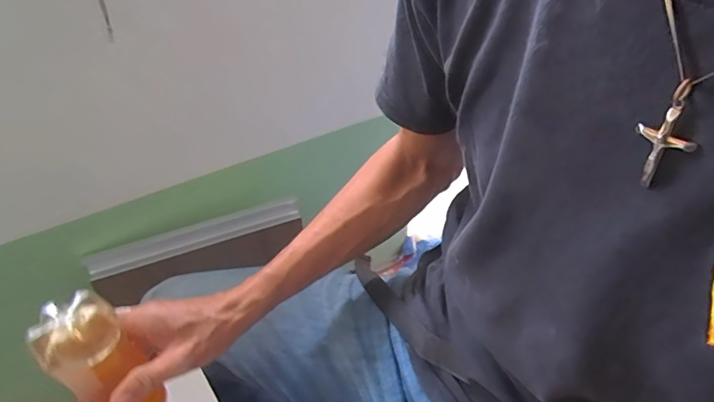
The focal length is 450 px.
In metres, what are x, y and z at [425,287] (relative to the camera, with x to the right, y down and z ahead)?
(0.066, 0.082, 0.433)

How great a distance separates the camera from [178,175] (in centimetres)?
72.3

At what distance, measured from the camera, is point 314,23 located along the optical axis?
30.41 inches

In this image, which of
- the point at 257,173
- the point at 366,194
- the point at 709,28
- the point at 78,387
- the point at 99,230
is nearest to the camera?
the point at 709,28

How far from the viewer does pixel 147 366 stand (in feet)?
1.233

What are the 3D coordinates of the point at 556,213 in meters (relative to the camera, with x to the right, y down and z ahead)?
(0.097, 0.006, 0.219)

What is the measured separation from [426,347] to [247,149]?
519mm

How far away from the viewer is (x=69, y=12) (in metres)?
0.498

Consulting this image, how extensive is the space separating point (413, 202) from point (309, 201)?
1.605ft

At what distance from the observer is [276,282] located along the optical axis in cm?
42.7

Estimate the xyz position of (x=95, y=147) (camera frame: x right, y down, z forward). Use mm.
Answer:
(-352, -72, 610)

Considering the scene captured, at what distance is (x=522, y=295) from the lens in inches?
10.19

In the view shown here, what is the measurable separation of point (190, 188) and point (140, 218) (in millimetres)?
95

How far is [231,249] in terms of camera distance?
2.549 ft

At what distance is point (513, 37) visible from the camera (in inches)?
8.43

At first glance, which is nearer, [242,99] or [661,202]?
[661,202]

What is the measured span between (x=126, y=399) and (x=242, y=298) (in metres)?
0.118

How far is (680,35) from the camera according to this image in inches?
5.96

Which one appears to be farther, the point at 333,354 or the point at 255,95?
the point at 255,95

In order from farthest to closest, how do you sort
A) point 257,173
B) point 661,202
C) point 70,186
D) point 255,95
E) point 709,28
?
point 257,173, point 255,95, point 70,186, point 661,202, point 709,28

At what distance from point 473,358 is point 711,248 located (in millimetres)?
193

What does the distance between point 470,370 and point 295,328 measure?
229 mm

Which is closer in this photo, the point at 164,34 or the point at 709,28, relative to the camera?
the point at 709,28
